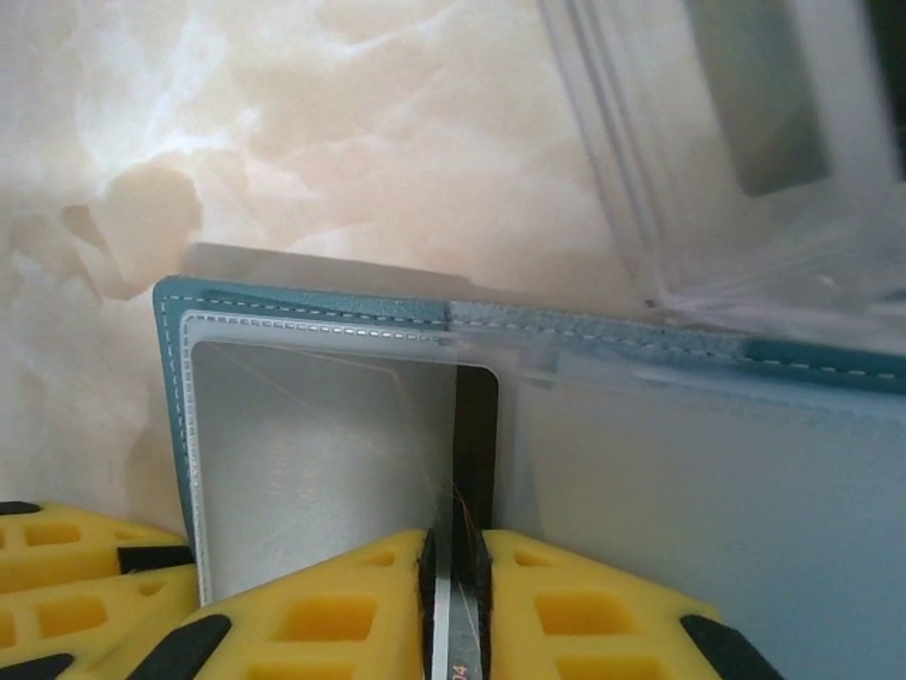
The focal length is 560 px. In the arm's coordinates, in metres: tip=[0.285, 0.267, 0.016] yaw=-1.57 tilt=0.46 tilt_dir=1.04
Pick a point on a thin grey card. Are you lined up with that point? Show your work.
Thin grey card: pixel (476, 439)
Spot straight below the gripper: (465, 544)
Offset right in the image ≈ 0.002 m
Offset up in the image ≈ 0.020 m
Image right, in the arm's axes = (cos(yaw), sin(yaw)) = (cos(-1.57), sin(-1.57)) = (0.001, -1.000)
Image up, in the arm's axes = (-sin(yaw), cos(yaw)) = (1.000, 0.001)
Move = offset right · image right + offset up · image up = 0.002 · (0.001, -1.000) + 0.020 · (1.000, 0.001) = (0.020, -0.002) m
Target = tip + move = (0.285, 0.267) + (0.020, -0.002) = (0.305, 0.265) m
Length of the move = √(0.020² + (-0.002)²) = 0.02010 m
Lined up (within 0.02 m)? 0.02010 ≥ 0.02, so no
